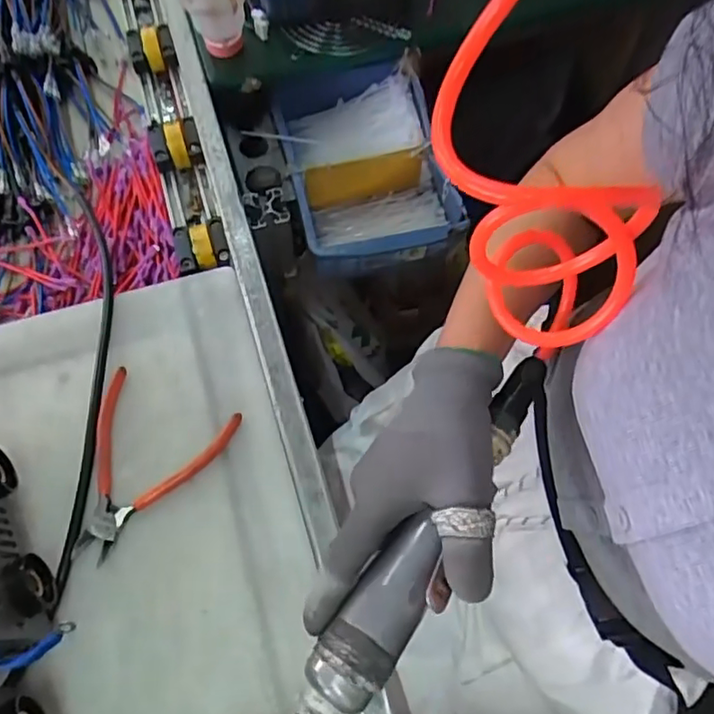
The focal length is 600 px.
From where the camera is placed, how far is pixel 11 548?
412 millimetres

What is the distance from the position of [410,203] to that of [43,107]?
436mm

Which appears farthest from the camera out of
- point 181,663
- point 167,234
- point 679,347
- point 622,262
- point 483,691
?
point 167,234

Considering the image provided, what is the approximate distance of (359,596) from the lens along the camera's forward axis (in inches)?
12.72

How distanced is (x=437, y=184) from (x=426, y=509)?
0.437 meters

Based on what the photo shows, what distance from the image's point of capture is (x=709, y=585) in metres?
0.254

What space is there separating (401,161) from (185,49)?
10.19 inches

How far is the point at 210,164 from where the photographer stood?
575 mm

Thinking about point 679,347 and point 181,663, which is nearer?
point 679,347

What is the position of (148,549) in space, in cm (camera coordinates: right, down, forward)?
(-15.3, 14.2, 44.0)

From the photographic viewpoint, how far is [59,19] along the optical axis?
749 millimetres

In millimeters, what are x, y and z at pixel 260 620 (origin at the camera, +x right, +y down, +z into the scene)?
(-69, 187, 427)

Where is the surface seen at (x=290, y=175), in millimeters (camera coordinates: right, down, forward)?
(-68, -187, 617)

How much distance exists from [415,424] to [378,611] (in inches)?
4.02

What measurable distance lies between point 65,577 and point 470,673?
318mm

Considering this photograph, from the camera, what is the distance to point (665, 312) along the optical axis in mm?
272

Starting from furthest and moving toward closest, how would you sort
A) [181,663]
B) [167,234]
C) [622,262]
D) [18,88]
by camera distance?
[18,88] → [167,234] → [181,663] → [622,262]

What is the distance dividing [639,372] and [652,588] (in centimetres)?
10.3

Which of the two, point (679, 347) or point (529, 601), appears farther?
point (529, 601)

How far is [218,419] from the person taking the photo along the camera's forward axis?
49.0 cm

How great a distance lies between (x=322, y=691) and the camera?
0.306 m

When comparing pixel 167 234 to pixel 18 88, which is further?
pixel 18 88

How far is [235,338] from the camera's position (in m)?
0.513
